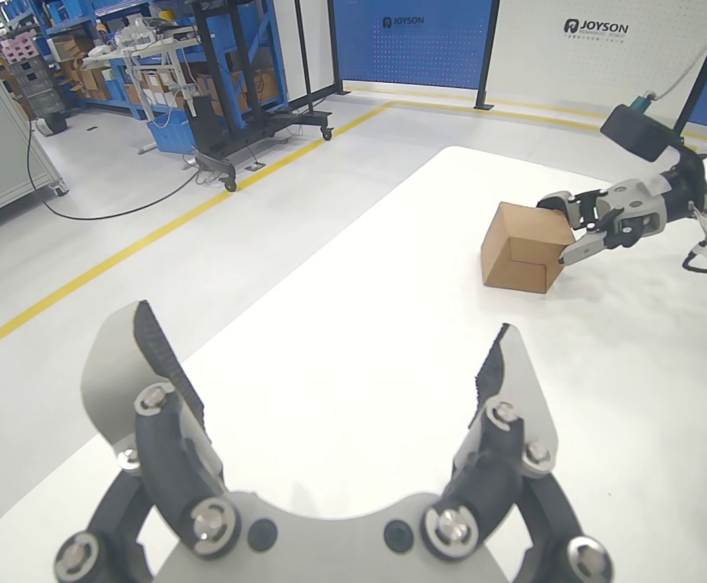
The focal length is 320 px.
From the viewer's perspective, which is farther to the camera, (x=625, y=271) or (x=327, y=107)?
(x=327, y=107)

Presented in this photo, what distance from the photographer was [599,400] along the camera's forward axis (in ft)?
1.065

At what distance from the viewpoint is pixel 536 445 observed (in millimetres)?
79

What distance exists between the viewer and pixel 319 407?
31.4 cm

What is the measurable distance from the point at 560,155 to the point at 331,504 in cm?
256.7

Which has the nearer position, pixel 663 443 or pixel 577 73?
pixel 663 443

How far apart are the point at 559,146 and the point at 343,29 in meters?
2.301

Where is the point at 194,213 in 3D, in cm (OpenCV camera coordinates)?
(-94.6, -46.6, 186.2)

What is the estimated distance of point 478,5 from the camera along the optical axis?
95.78 inches

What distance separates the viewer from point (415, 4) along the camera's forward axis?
8.723 ft

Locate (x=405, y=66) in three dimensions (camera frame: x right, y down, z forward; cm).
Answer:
(48.3, -206.9, 301.8)

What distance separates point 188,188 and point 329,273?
2.085 meters

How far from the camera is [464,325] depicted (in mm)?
396

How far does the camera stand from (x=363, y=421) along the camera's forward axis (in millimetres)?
304

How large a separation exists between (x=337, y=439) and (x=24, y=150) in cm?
306.9

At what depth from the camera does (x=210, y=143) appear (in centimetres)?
210.3

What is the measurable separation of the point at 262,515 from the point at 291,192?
204.4 cm

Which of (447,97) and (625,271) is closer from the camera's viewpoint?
(625,271)

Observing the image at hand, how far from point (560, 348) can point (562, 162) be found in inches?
86.55

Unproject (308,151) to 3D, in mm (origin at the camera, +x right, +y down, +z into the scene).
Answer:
(-335, -1033, 2402)

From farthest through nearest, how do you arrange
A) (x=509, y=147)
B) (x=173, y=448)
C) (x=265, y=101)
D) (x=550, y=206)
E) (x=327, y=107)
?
(x=327, y=107) → (x=265, y=101) → (x=509, y=147) → (x=550, y=206) → (x=173, y=448)

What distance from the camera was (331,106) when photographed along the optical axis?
3.203 m

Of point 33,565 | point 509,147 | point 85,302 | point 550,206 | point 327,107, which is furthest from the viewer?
point 327,107
